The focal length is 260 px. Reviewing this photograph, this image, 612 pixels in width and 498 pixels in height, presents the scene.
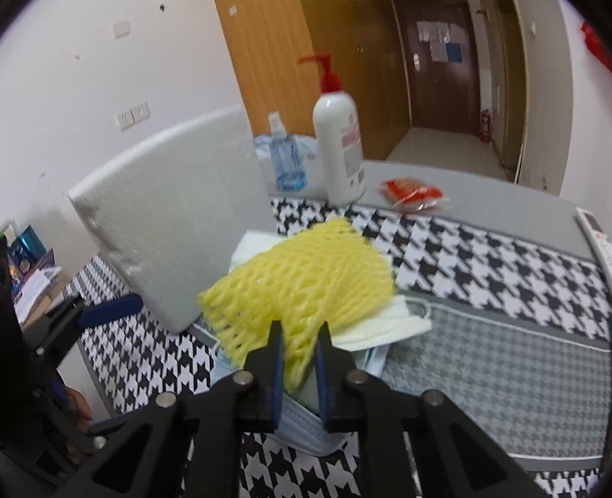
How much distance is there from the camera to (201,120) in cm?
18.3

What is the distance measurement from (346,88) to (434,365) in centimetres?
170.8

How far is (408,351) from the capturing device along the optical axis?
166 millimetres

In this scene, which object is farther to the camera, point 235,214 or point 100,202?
point 235,214

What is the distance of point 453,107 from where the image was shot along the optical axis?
8.736 feet

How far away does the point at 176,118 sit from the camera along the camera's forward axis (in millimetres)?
1114

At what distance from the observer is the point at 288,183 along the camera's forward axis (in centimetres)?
40.0

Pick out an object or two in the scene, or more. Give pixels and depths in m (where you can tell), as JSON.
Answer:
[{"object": "yellow foam fruit net", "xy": [302, 279]}, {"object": "blue spray bottle", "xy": [284, 159], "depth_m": 0.375}]

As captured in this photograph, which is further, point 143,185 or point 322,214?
point 322,214

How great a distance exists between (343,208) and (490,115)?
11.446ft

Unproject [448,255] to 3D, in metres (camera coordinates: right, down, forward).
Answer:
(0.145, 0.005, 0.230)

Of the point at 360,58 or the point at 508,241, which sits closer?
the point at 508,241

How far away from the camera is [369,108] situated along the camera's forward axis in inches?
70.13

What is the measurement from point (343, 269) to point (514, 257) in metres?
0.219

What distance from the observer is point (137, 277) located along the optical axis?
16.7cm

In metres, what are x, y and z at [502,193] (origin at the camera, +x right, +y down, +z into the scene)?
(0.301, -0.090, 0.297)

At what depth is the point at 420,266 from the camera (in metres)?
0.227

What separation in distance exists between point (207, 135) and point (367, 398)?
0.707ft
